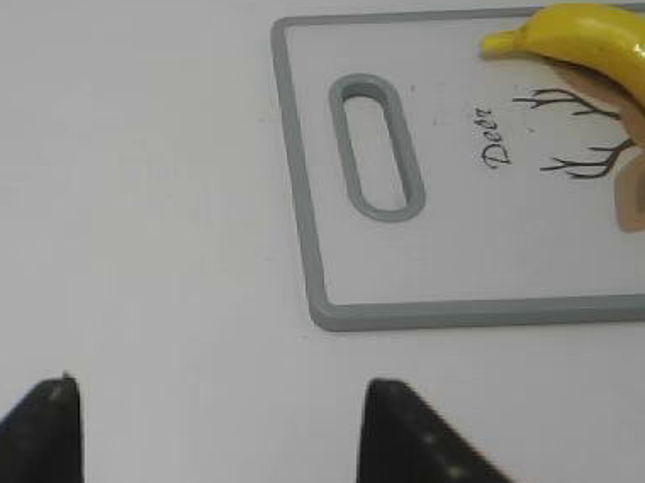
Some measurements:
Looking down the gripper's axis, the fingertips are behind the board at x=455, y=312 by 0.25m.
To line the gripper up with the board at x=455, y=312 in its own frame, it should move 0.11m to the right and 0.10m down.
